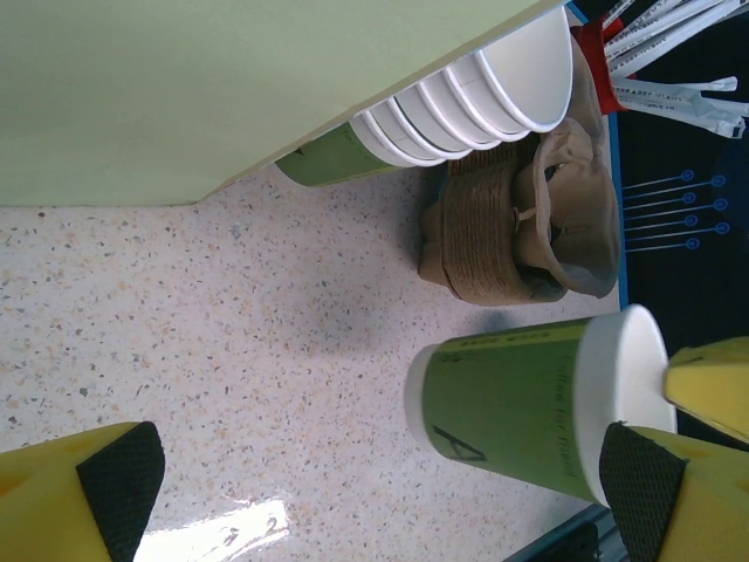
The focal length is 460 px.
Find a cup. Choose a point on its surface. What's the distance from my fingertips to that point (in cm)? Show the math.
Where the fingertips would meet: pixel (380, 447), depth ≈ 9.3 cm
Cup: pixel (521, 403), depth ≈ 18.5 cm
Ahead = object depth − fingertip depth = 18.5 − 9.3 = 9.2 cm
Right of the fingertips ≈ 5.9 cm
Down from the fingertips ≈ 1.6 cm
Straight-line distance = √(ahead² + right² + down²) = √(9.2² + 5.9² + 1.6²) = 11.0 cm
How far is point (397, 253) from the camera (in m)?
0.37
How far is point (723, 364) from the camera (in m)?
0.21
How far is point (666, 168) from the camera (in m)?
0.74
